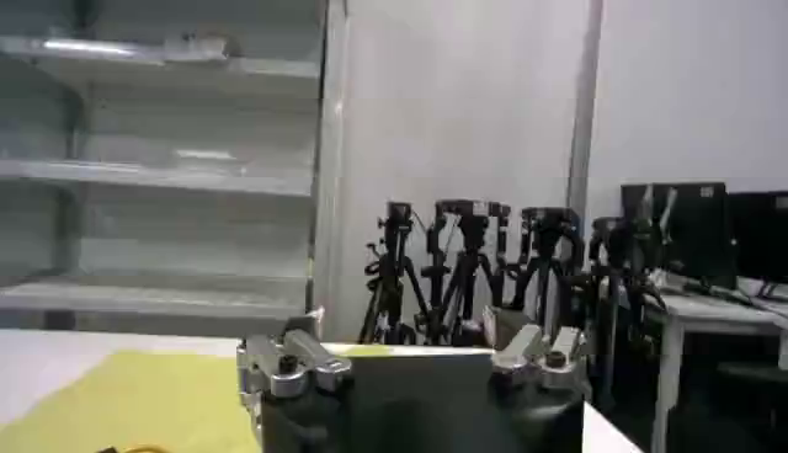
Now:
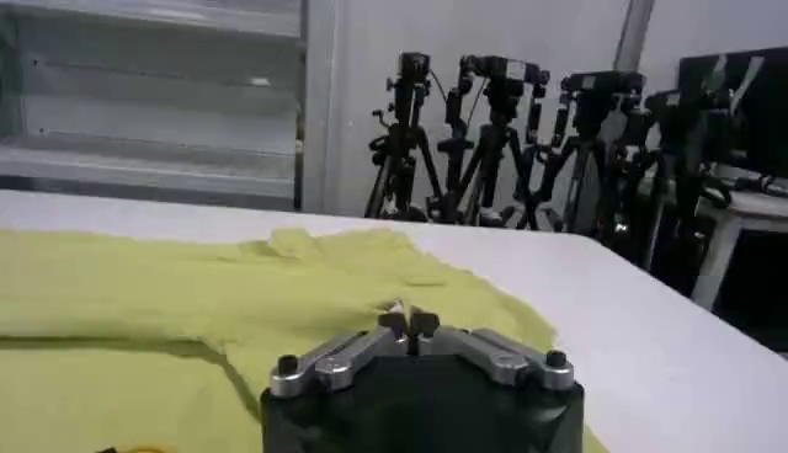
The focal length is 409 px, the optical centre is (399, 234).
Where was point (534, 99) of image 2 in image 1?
[500, 227]
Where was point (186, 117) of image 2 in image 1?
[212, 251]
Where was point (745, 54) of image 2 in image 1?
[665, 186]
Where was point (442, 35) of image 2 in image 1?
[423, 175]
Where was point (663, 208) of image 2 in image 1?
[616, 312]
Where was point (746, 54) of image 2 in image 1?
[666, 186]
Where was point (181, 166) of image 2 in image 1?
[209, 296]
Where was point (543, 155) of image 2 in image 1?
[513, 272]
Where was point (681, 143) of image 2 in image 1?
[623, 258]
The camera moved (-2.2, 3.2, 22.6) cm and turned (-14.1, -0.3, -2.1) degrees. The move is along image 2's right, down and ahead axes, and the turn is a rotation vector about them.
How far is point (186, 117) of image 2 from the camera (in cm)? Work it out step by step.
Same point in image 1: (212, 251)
Lens distortion: small
With the camera's turn undone = (212, 251) rotated by (14.1, 0.3, 2.1) degrees = (212, 142)
Disparity in x = 212 − 186 = 26 px
Pixels from centre = 212 − 399 = -187 px
Depth = (focal length × move right − pixels from centre × move ahead) / disparity = (409 × (-2.2) − (-187) × 22.6) / 26 = (-899.8 − (-4226.2)) / 26 = 3326.4 / 26 = 127.9 cm
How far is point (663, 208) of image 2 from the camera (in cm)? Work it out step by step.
Same point in image 1: (616, 312)
Lens distortion: small
With the camera's turn undone = (616, 312) rotated by (14.1, 0.3, 2.1) degrees = (614, 218)
Disparity in x = 614 − 663 = -49 px
Pixels from centre = 614 − 399 = 215 px
Depth = (focal length × move right − pixels from centre × move ahead) / disparity = (409 × (-2.2) − 215 × 22.6) / (-49) = (-899.8 − 4859) / (-49) = -5758.8 / (-49) = 117.5 cm
